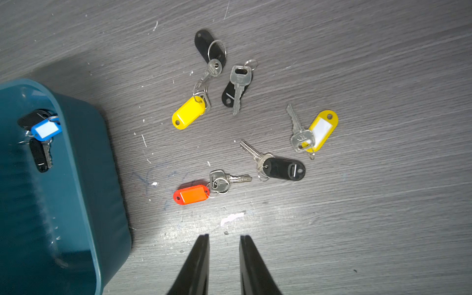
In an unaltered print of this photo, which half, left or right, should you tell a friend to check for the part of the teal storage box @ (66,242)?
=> left
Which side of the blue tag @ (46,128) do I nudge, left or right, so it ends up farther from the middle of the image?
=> right
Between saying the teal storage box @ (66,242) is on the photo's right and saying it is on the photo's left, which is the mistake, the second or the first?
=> the first
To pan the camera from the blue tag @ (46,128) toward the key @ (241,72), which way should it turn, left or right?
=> right
